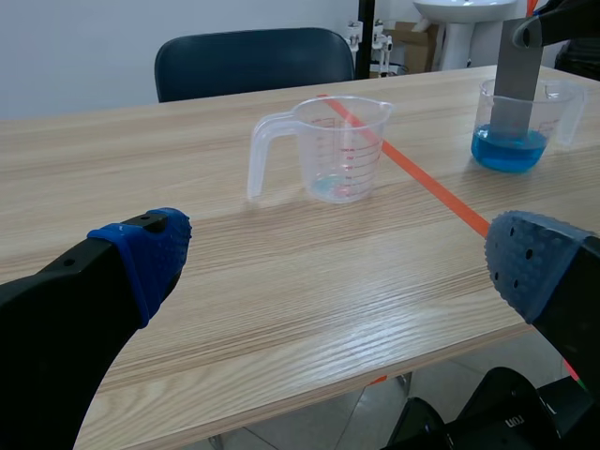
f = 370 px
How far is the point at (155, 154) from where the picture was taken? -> 0.479 m.
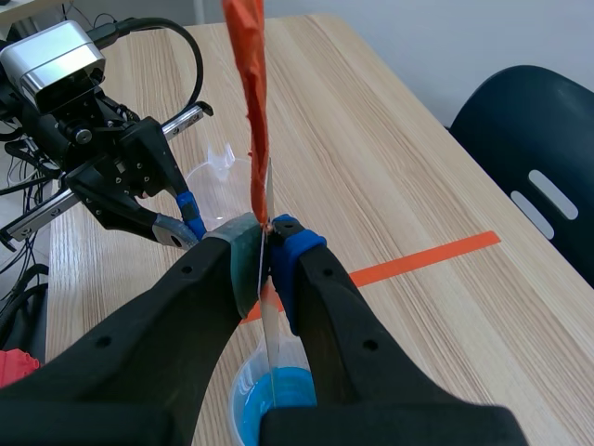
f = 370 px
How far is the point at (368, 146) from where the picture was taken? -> 0.564 m.
